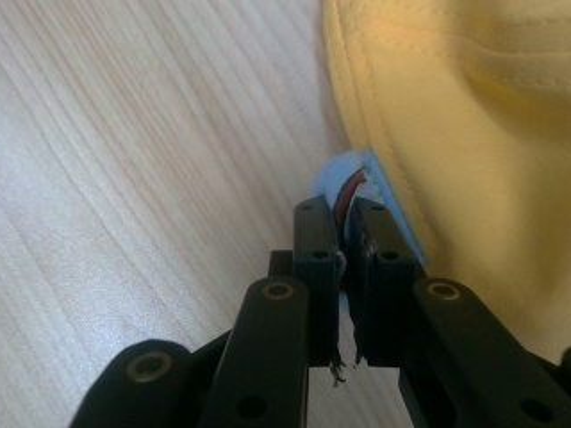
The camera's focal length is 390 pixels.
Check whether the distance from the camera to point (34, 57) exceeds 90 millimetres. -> yes
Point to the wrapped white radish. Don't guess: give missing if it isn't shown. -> missing
